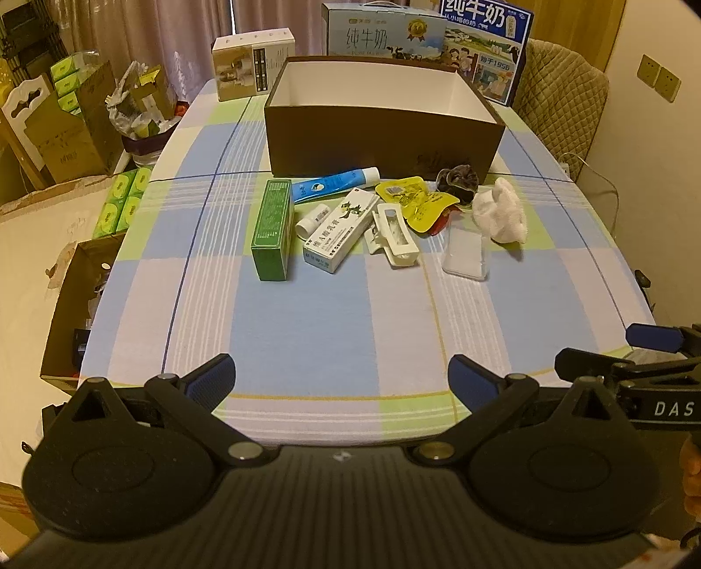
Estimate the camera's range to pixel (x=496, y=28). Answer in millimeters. It's roughly 546 mm from the lens.
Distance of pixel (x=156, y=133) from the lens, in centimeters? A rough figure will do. That's 99 cm.
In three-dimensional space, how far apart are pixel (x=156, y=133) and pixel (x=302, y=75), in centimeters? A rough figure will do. Approximately 76 cm.
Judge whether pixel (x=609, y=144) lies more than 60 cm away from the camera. Yes
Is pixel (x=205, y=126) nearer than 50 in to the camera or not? Yes
